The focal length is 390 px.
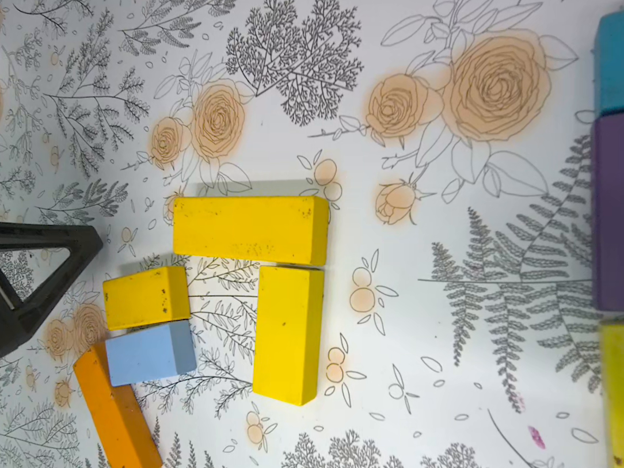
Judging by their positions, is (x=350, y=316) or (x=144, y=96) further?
(x=144, y=96)

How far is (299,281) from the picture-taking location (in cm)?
18.1

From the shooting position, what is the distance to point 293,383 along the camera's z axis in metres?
0.18

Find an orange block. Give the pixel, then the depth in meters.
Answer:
(115,417), 0.240 meters

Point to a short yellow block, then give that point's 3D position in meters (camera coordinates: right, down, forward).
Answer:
(145, 297), at (-0.098, 0.036, 0.232)

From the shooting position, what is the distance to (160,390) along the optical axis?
243mm

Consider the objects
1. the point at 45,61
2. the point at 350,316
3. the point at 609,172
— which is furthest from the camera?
the point at 45,61

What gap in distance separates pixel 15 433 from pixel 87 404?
0.11 m

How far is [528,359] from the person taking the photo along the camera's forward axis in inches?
5.69

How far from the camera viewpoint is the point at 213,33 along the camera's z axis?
0.781 ft

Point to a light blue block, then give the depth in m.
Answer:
(150,352), 0.228 m

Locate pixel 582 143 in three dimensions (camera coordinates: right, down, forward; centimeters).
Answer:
(10.0, -3.1, 14.3)

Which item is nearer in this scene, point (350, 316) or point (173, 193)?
point (350, 316)

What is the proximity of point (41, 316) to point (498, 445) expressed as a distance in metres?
0.24

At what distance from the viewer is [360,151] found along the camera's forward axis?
187 millimetres

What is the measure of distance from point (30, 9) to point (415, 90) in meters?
0.33

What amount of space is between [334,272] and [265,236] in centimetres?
3.7

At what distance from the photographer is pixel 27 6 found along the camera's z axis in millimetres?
338

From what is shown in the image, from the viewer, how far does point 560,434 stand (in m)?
0.14

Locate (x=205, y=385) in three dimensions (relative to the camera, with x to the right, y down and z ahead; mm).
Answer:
(-63, 84, 225)
